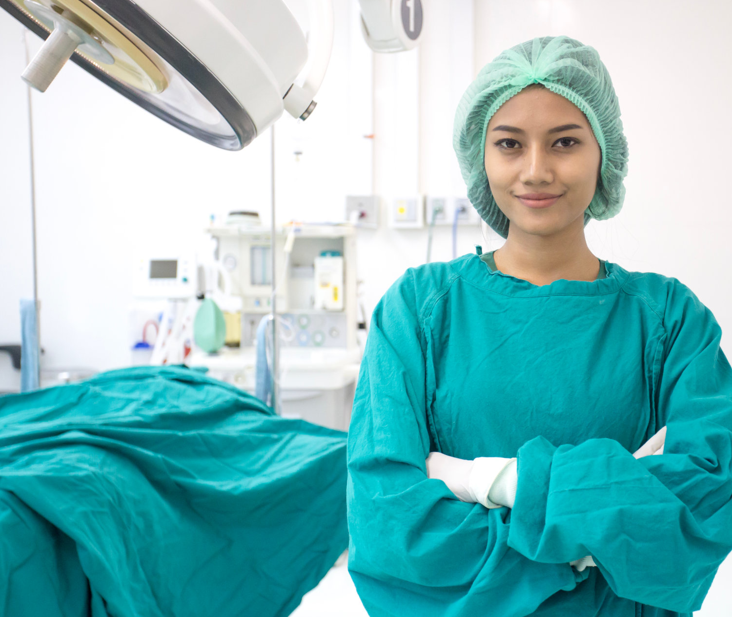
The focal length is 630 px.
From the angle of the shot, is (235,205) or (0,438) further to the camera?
(235,205)

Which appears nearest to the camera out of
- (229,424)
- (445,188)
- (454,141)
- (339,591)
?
(454,141)

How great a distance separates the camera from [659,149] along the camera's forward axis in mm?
2361

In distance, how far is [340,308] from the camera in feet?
8.89

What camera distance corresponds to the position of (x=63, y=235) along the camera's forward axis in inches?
134

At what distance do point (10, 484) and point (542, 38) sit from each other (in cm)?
111

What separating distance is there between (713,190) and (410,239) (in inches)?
53.9

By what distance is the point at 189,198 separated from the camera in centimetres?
333

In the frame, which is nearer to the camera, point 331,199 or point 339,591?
point 339,591

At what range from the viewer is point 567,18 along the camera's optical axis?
2.48 m

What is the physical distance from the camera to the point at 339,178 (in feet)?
10.5

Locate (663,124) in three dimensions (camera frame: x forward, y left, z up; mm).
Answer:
(2371, -1123, 691)

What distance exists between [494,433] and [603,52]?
2154 mm

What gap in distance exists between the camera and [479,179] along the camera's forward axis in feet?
3.10

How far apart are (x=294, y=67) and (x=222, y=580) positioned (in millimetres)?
1102

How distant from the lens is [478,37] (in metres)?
2.99

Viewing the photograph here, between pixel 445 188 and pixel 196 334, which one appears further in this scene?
pixel 445 188

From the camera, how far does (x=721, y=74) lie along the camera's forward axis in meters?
2.34

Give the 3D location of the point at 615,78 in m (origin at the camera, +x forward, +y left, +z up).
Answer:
(2.44, -0.97, 0.89)

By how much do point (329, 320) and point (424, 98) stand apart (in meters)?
1.22

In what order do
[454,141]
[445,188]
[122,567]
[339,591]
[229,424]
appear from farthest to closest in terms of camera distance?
1. [445,188]
2. [339,591]
3. [229,424]
4. [122,567]
5. [454,141]

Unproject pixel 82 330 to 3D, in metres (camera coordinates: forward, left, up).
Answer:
(3.44, 1.54, -0.12)

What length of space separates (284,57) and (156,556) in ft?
3.31
